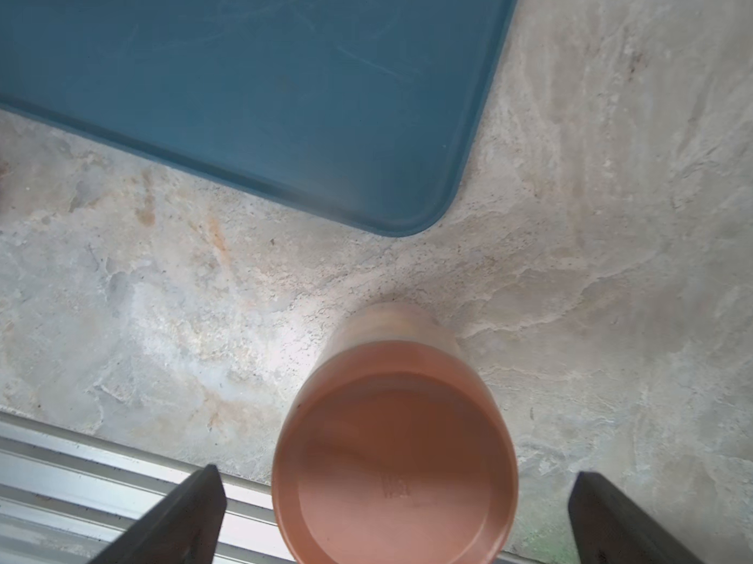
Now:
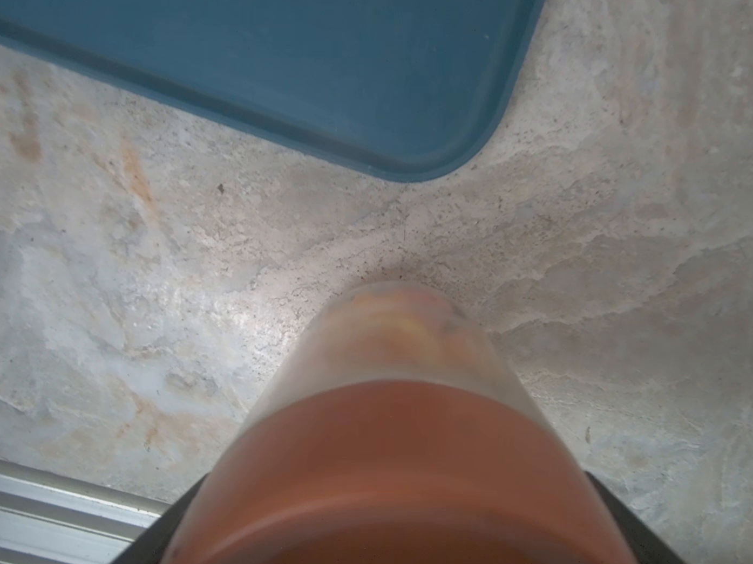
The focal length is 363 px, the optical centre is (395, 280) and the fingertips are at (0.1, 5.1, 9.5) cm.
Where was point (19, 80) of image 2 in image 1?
[145, 175]
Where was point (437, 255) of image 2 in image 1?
[418, 284]
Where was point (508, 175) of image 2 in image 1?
[464, 230]
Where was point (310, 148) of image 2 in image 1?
[330, 215]
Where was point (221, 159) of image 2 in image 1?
[273, 223]
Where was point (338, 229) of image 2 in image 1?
[350, 267]
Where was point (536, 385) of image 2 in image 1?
[491, 376]
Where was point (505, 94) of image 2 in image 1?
[457, 179]
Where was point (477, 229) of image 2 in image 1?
[445, 266]
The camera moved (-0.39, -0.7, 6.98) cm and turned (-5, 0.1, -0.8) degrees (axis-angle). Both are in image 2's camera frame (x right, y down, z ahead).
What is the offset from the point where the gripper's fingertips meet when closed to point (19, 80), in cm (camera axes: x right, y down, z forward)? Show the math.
Match in image 1: (145, 175)
Lens distortion: small
With the camera's turn undone = (145, 175) rotated by (5, -0.1, 0.8) degrees = (138, 136)
Disparity in x = 138 - 19 = 119 px
Pixels from centre = 138 - 395 = -257 px
Depth = (focal length × move right - pixels from centre × move ahead) / disparity = (363 × (-0.39) - (-257) × 6.98) / 119 = (-141.57 - (-1793.86)) / 119 = 1652.29 / 119 = 13.9 cm
Right of the camera ≈ -14.4 cm
Down from the camera ≈ -7.2 cm
From the fingertips = (right, down, depth) - fingertips = (-14.4, -7.2, 13.9) - (0.1, 5.1, 9.5) = (-14.5, -12.3, 4.4) cm
Would closing now pinch that exact spot? no
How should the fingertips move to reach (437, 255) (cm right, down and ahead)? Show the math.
Match in image 1: (418, 284)
Lens distortion: small
With the camera's turn undone = (418, 284) rotated by (5, -0.1, 0.8) degrees = (418, 253)
Disparity in x = 418 - 437 = -19 px
Pixels from centre = 418 - 395 = 23 px
Depth = (focal length × move right - pixels from centre × move ahead) / disparity = (363 × (-0.39) - 23 × 6.98) / (-19) = (-141.57 - 160.54) / (-19) = -302.11 / (-19) = 15.9 cm
Right of the camera = (x - centre x) × depth / focal length = (437 - 395) × 15.9 / 363 = 1.8 cm
Down from the camera = (y - centre y) × depth / focal length = (255 - 280) × 15.9 / 363 = -1.1 cm
From the fingertips = (right, down, depth) - fingertips = (1.8, -1.1, 15.9) - (0.1, 5.1, 9.5) = (1.7, -6.2, 6.4) cm
Would closing now pinch that exact spot? no
